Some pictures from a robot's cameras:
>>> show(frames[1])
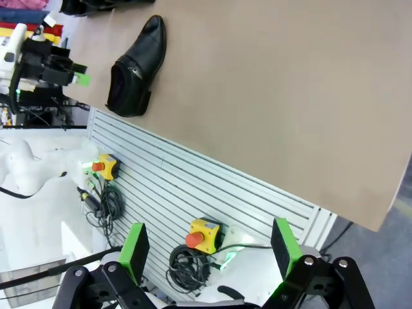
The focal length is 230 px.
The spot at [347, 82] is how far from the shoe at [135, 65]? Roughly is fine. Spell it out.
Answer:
forty-five centimetres
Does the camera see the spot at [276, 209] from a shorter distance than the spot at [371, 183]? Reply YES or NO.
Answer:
NO
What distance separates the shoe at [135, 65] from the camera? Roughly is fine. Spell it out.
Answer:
fifty-one centimetres
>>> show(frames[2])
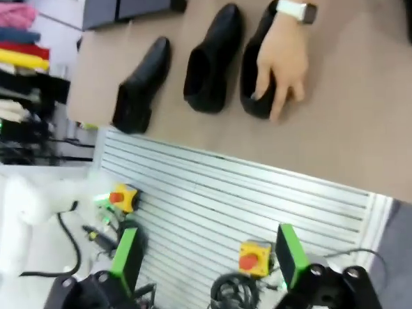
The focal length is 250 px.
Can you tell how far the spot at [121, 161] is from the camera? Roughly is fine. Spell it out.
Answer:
ninety-three centimetres
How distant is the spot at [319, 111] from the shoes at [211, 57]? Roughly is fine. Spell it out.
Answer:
twenty-three centimetres
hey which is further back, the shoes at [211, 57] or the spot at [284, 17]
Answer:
the shoes at [211, 57]
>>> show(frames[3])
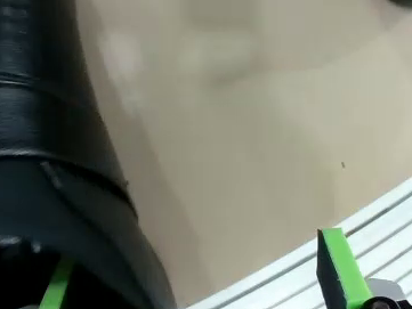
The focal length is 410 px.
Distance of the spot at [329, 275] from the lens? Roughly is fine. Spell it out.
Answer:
twelve centimetres
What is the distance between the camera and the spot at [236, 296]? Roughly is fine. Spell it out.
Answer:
thirty-seven centimetres
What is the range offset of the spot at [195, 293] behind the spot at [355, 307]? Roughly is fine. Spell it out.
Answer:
eleven centimetres
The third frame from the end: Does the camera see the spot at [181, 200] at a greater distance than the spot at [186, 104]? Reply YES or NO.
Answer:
YES
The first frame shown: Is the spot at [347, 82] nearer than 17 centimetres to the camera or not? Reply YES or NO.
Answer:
NO
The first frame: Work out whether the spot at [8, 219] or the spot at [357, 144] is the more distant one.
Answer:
the spot at [8, 219]
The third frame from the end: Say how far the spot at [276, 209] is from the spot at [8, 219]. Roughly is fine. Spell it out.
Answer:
one hundred ninety-five centimetres
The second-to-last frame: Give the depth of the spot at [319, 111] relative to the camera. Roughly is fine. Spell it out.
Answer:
forty-six centimetres
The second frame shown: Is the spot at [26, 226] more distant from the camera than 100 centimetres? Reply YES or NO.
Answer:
NO
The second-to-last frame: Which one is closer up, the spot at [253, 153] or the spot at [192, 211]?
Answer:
the spot at [253, 153]
